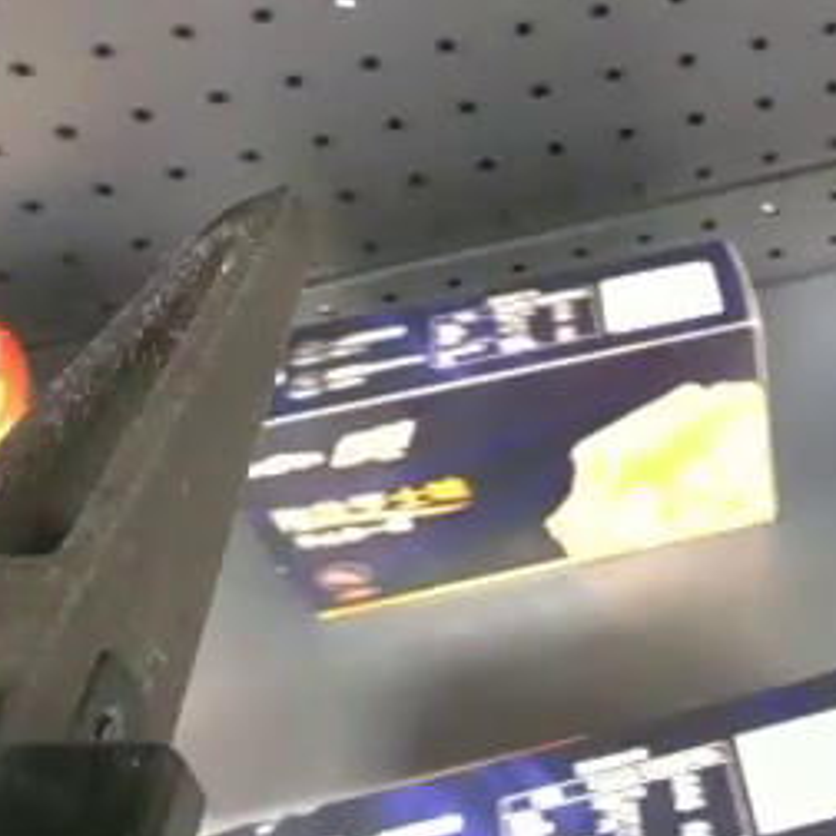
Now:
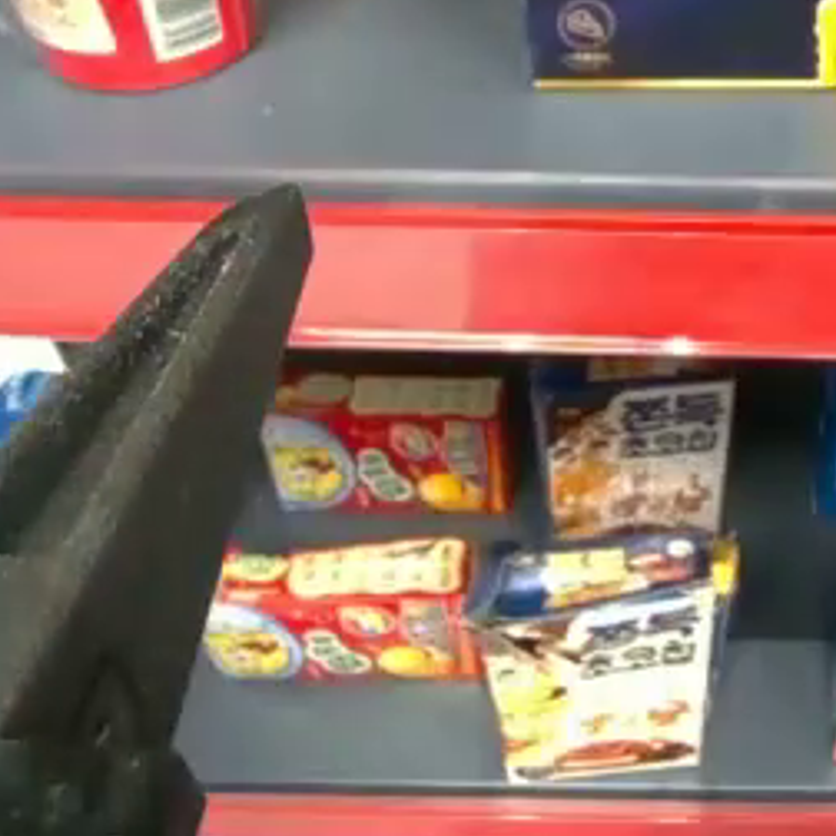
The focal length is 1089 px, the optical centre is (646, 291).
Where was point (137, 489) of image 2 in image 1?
on the gripper
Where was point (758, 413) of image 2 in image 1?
hidden
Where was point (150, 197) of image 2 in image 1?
out of view
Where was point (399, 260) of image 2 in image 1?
out of view
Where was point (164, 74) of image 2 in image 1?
out of view
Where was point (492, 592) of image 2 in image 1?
out of view
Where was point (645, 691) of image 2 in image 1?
out of view
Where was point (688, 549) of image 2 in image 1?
out of view
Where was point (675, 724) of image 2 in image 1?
out of view
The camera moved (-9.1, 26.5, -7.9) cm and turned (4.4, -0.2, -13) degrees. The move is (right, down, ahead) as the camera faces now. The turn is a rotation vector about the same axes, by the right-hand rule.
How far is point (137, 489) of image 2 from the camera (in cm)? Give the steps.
Same point in image 1: it moves with the camera, so can't triangulate
Depth by eye ≈ 8.2 cm
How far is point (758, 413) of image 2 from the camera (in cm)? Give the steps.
Same point in image 1: hidden, so can't triangulate
Depth by eye ≈ 75.9 cm
